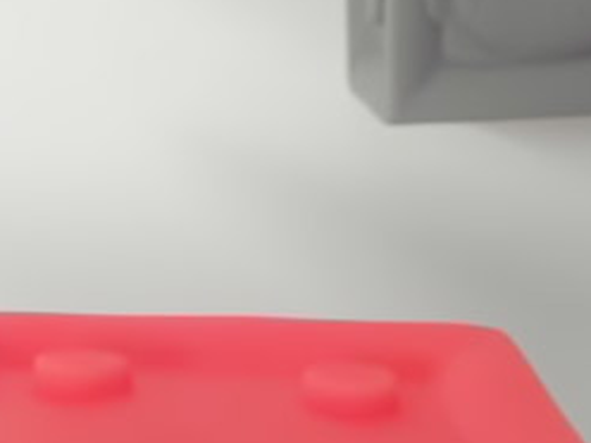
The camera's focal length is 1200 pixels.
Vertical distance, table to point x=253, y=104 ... 0.0 centimetres.
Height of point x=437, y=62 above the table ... 5.2 centimetres.
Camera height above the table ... 21.9 centimetres.
